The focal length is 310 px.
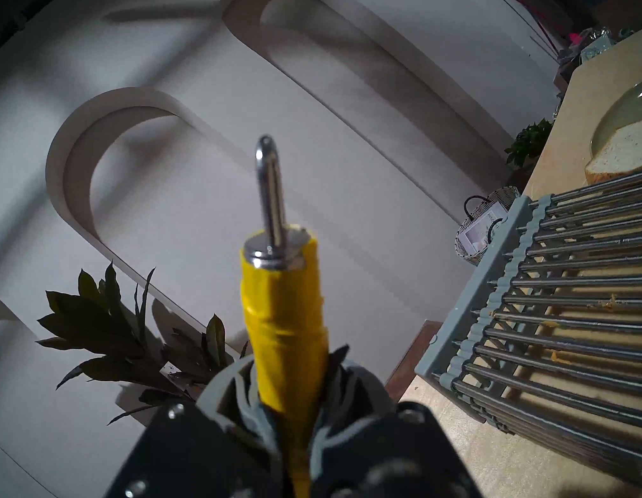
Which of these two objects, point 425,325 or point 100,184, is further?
point 425,325

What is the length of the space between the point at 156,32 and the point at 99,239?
45.02 inches

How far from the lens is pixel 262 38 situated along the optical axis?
1.826 m

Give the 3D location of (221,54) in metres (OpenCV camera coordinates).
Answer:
(-0.517, -1.033, 1.540)

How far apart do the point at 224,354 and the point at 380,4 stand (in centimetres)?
226.8

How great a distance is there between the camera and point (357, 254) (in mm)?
1684

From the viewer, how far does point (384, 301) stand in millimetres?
1789

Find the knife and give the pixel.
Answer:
(282,323)

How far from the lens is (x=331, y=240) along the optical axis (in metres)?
1.724

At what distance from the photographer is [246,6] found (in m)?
1.825

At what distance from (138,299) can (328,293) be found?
0.955 m

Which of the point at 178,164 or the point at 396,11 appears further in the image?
the point at 396,11

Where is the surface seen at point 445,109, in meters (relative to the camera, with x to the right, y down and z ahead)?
(0.865, -0.964, 2.098)

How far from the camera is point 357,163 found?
1.659 m

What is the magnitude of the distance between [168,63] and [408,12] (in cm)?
155.7

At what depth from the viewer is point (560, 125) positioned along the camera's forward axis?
0.497m

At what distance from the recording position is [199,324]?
58.19 inches

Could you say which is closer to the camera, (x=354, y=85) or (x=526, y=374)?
(x=526, y=374)
